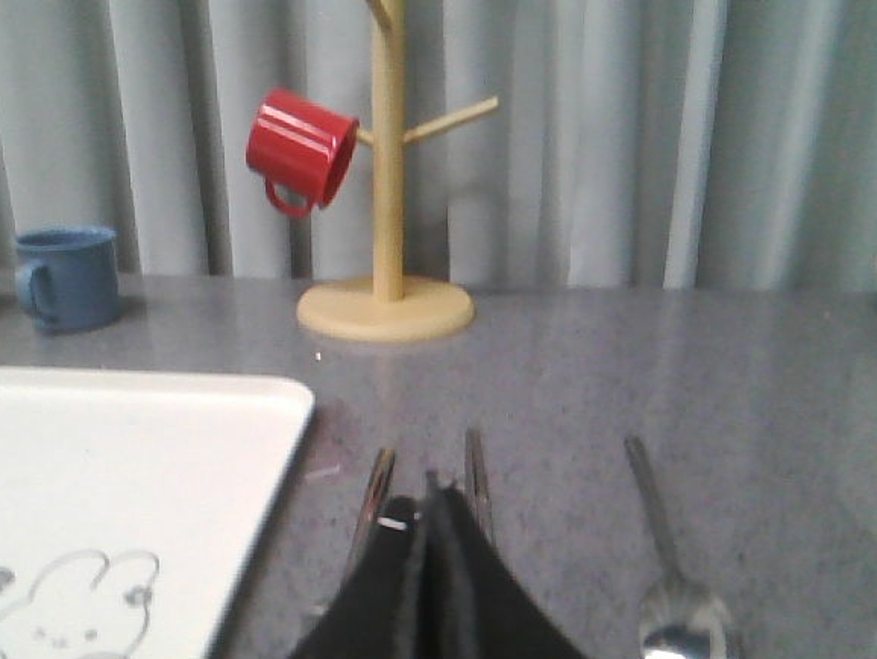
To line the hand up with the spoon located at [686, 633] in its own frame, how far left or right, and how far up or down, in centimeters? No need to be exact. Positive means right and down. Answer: (10, 13)
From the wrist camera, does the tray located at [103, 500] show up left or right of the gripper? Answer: left
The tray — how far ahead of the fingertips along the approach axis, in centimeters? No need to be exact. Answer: 21
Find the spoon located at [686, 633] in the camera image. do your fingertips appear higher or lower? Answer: Higher
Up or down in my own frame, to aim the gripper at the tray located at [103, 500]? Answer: down
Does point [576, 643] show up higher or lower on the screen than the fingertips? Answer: Lower
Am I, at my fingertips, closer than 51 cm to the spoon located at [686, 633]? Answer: Yep
